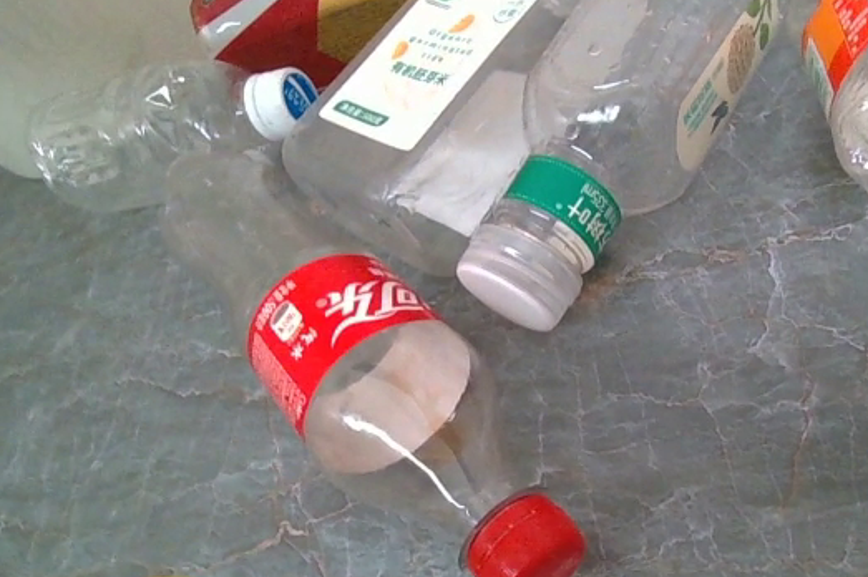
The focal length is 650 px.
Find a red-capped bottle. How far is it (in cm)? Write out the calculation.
Location: (380, 395)
Edges: (296, 426), (445, 323)
Size in the image = sqrt((445 - 296)^2 + (426 - 323)^2) = 181 px
Physical size: about 5.5 cm
Depth = focal length * physical size / size in the image = 650 * 5.5 / 181 = 19.8 cm
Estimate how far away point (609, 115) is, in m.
0.209
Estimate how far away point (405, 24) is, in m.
0.271
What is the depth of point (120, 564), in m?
0.271
